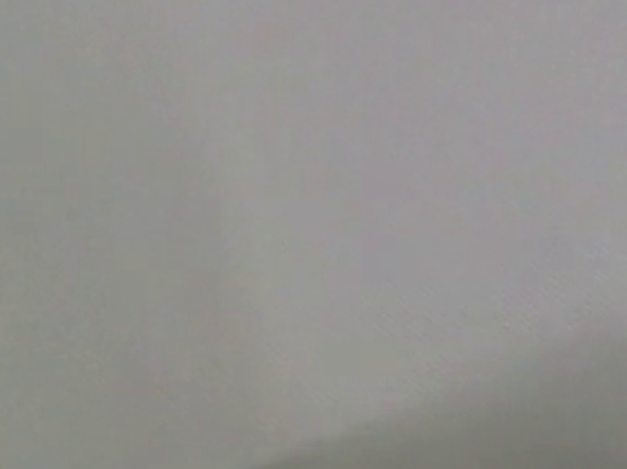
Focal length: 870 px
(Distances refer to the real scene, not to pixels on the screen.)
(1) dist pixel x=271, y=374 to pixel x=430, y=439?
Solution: 29 millimetres.
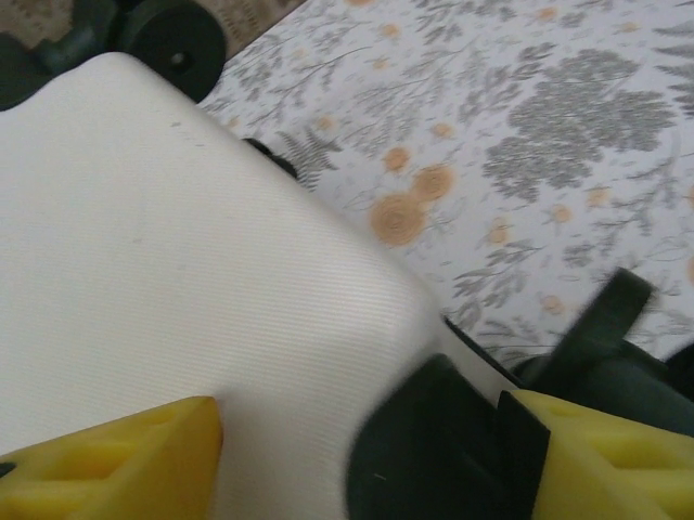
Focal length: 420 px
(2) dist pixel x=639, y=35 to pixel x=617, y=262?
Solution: 201 millimetres.
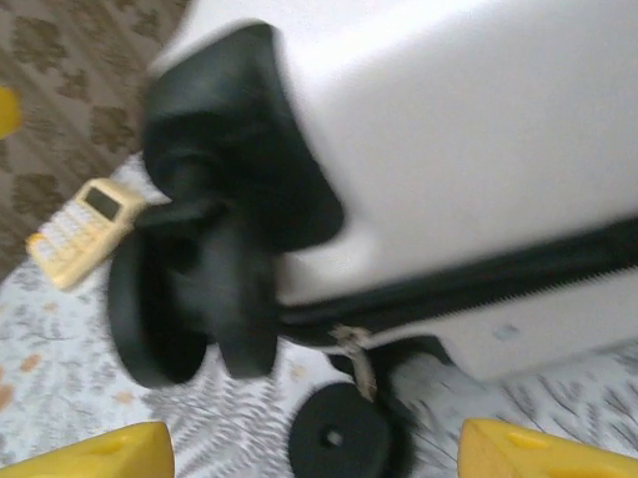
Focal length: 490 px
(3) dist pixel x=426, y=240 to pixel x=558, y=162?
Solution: 47 millimetres.
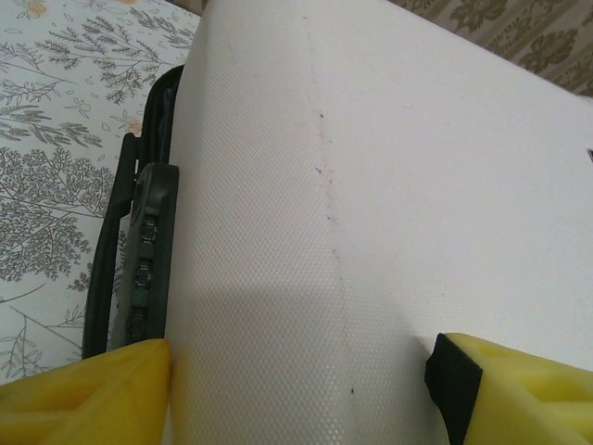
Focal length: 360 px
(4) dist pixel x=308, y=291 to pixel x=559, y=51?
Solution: 606 millimetres.
